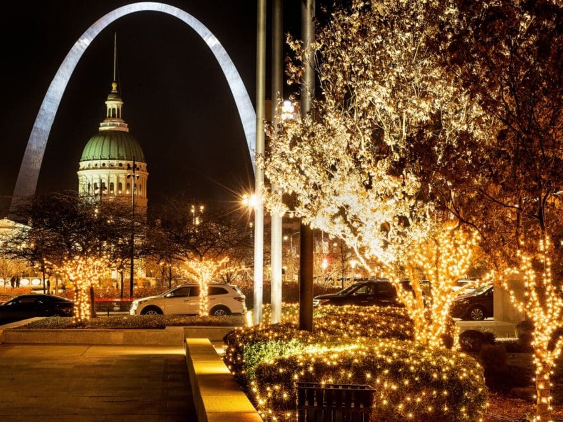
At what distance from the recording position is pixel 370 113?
548 inches

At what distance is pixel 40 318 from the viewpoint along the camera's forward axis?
991 inches

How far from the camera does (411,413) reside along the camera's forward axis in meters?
9.72

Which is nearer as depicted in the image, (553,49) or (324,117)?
(553,49)

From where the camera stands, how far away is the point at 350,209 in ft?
48.0

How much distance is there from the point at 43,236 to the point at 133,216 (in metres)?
8.42

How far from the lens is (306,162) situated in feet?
48.8

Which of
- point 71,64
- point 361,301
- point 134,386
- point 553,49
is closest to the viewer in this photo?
point 553,49

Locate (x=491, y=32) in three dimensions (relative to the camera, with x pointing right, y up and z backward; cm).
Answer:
(247, 210, -941)

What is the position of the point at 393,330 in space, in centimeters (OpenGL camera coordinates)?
(241, -257, -1716)

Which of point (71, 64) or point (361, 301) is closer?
point (361, 301)

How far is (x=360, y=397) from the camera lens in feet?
23.9

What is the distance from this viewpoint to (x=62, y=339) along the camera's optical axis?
21.7 metres

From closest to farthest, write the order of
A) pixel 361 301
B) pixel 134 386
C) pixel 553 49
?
pixel 553 49 < pixel 134 386 < pixel 361 301

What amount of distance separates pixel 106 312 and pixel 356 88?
3100 cm

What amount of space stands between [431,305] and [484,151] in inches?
191

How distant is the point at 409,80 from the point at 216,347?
32.2 feet

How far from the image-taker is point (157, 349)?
20989 mm

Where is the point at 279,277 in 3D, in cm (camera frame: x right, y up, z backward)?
(-4, -130, -1557)

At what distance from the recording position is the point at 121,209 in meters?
47.1

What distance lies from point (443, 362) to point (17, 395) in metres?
6.79

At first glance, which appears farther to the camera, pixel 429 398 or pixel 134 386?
pixel 134 386

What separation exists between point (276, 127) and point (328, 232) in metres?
2.48
